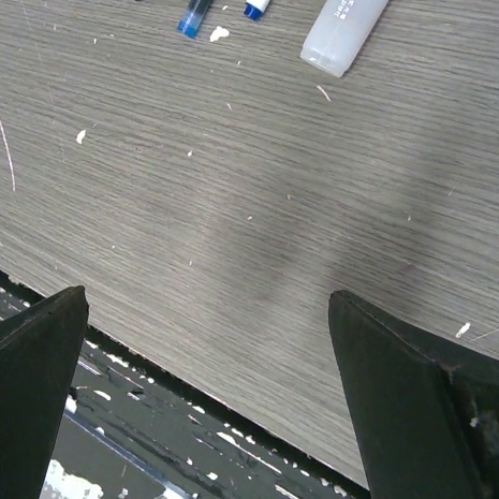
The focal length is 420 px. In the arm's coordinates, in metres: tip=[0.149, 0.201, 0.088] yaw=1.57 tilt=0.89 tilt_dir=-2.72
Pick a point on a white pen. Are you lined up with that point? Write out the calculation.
White pen: pixel (259, 4)
Where the gripper would land if lowered vertically: (275, 268)
Gap right in the picture ≈ -0.005 m
Gap up in the picture ≈ 0.128 m
Picture right, in the arm's axes = (cos(yaw), sin(yaw)) = (cos(1.57), sin(1.57)) = (0.001, 1.000)
Picture up, in the arm's axes = (-sin(yaw), cos(yaw)) = (-1.000, 0.001)
Move = gap right · picture right + gap up · picture up = -0.005 · (0.001, 1.000) + 0.128 · (-1.000, 0.001) = (-0.128, -0.005) m
Target = tip + move = (0.149, 0.201) + (-0.128, -0.005) = (0.021, 0.196) m
Length of the move = √((-0.128)² + (-0.005)²) = 0.128 m
Lined up (within 0.02 m)? 0.128 ≥ 0.02, so no
